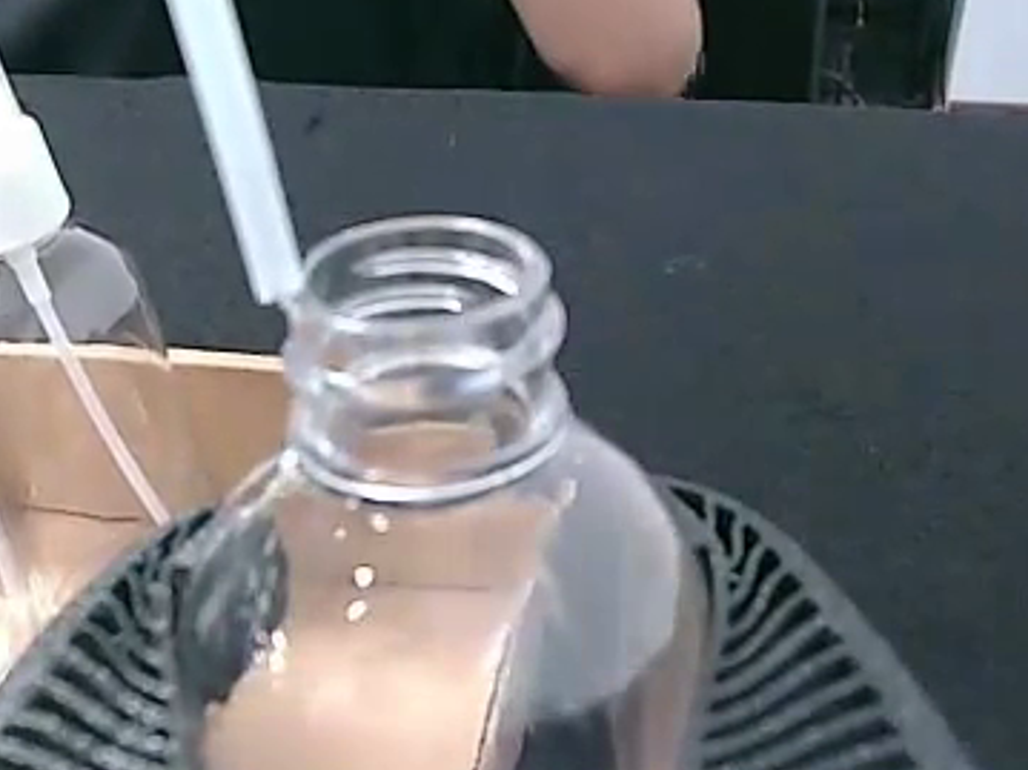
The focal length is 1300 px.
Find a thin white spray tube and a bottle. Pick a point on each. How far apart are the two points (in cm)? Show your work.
Thin white spray tube: at (24, 261), depth: about 22.8 cm
Bottle: at (451, 748), depth: about 10.1 cm
Offset across the image: about 9.1 cm
Depth offset = 22.8 - 10.1 = 12.7 cm
Distance = sqrt(offset across the image^2 + depth offset^2) = sqrt(9.1^2 + 12.7^2) = 15.6 cm
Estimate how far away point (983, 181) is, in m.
0.397
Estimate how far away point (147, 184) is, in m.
0.451
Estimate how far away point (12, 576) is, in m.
0.272
